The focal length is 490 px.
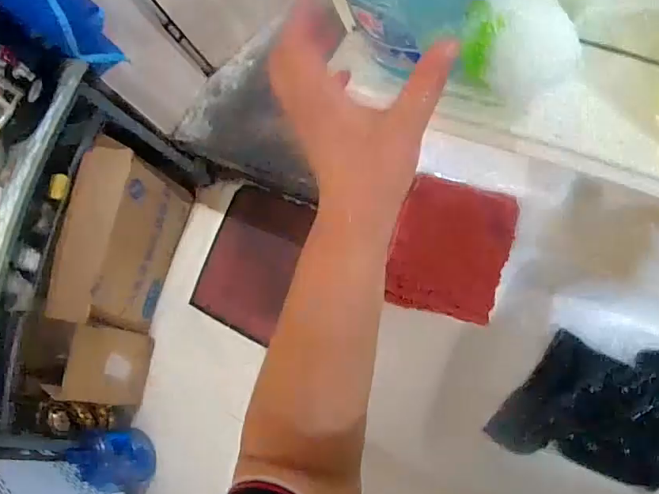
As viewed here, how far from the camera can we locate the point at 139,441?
66.99 inches

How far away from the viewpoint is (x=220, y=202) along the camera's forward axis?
1815 mm

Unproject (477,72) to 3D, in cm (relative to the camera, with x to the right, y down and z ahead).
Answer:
(9.1, -11.5, 29.3)

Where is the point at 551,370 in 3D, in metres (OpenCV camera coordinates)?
(0.292, 0.172, 0.594)

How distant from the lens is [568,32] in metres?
0.271

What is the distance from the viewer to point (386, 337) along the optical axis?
548 mm

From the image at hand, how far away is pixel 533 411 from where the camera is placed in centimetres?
58.0

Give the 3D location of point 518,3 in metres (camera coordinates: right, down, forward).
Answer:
(0.109, -0.156, 0.263)

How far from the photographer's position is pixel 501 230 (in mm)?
534

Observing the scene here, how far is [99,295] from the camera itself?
1.682m

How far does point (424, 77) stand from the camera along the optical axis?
248 millimetres

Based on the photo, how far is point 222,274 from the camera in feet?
5.971
